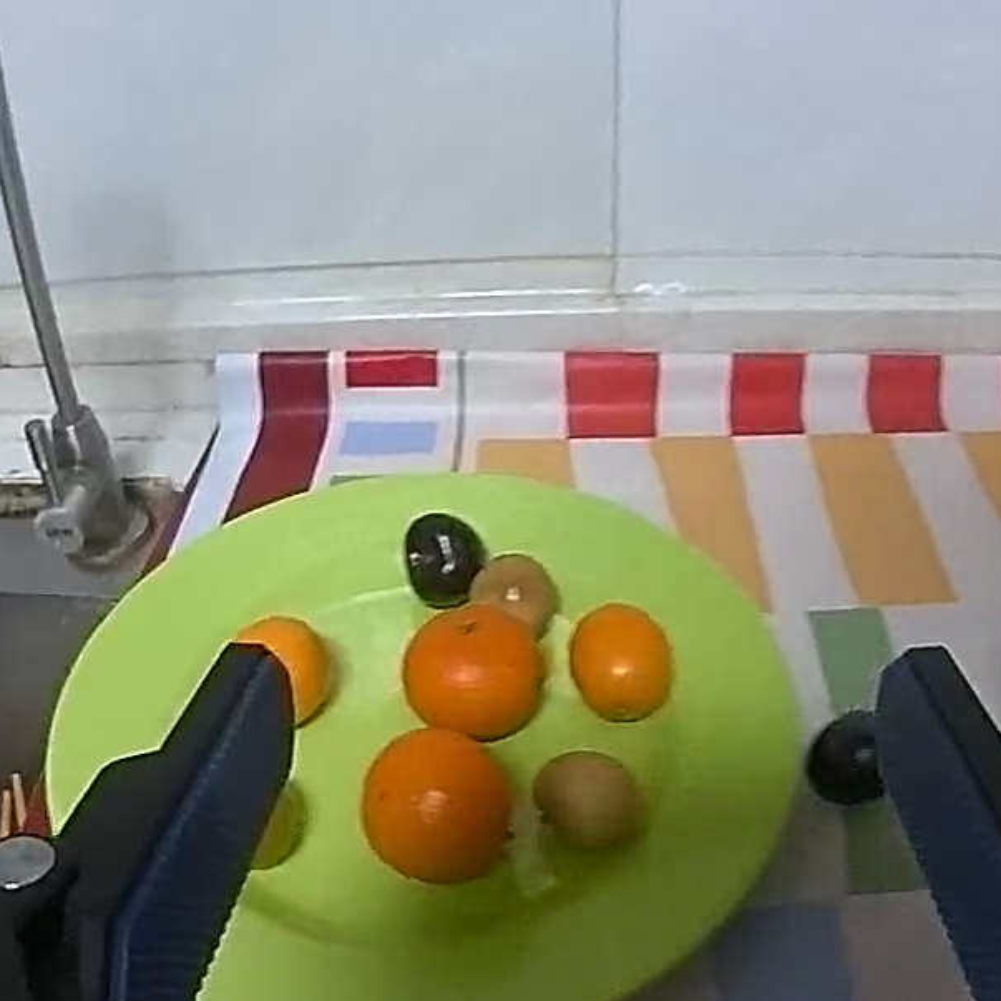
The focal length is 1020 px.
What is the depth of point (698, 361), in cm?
44.8
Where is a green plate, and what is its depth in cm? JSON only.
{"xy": [332, 958], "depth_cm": 21.8}
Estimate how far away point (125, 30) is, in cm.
37.9
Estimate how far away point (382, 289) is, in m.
0.449
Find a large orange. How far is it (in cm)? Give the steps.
Position in the image: (472, 666)
Edge pixels: (402, 673), (543, 673)
Size in the image = 543 − 402 = 141 px
Physical size ≈ 4.0 cm
Distance = focal length × physical size ÷ size in the image = 1020 × 4.0 ÷ 141 = 28.9 cm
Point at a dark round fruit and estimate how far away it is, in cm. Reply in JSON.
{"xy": [444, 555], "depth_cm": 32.7}
